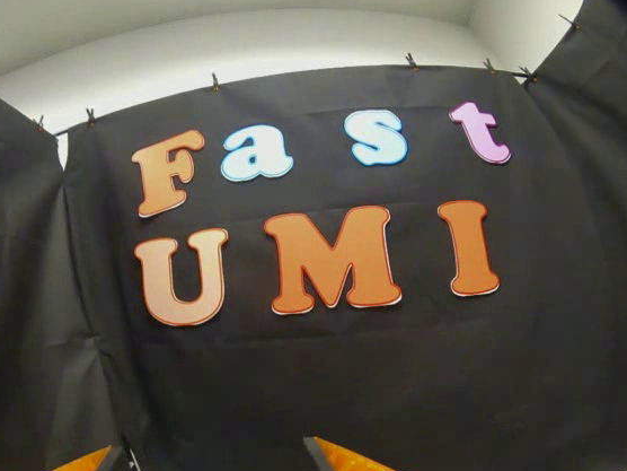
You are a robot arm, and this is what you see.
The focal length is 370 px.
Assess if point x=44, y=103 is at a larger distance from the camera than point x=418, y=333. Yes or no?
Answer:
yes
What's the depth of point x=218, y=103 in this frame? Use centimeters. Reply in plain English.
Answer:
Depth: 129.0 centimetres.
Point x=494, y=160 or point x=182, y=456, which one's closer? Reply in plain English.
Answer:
Point x=182, y=456 is the nearer one.
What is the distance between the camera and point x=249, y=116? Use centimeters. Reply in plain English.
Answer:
About 125.9 centimetres from the camera.
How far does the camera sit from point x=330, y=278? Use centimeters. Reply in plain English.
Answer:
The camera is 108.1 centimetres from point x=330, y=278.
